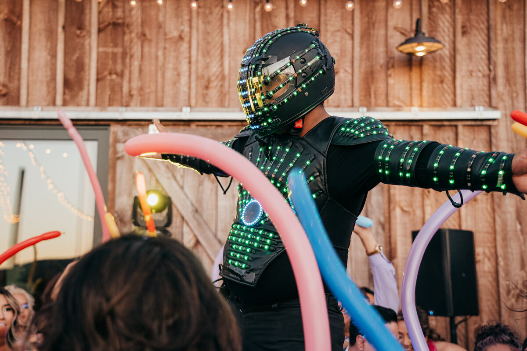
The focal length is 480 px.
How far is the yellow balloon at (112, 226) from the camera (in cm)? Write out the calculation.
Opposite edges: (107, 212), (116, 237)
Physical size ≈ 13.3 cm
Apparent size = √((116 - 107)² + (237 - 212)²) = 27 px
Distance = focal length × physical size / apparent size = 480 × 13.3 / 27 = 236.4 cm
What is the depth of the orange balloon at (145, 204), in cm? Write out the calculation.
Opposite edges: (138, 172), (152, 236)
Physical size ≈ 37.1 cm
Apparent size = √((152 - 138)² + (236 - 172)²) = 66 px
Distance = focal length × physical size / apparent size = 480 × 37.1 / 66 = 269.8 cm
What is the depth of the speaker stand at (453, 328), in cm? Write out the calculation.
Opposite edges: (453, 316), (454, 343)
Physical size ≈ 22.8 cm
Apparent size = √((454 - 453)² + (343 - 316)²) = 27 px
Distance = focal length × physical size / apparent size = 480 × 22.8 / 27 = 405.3 cm
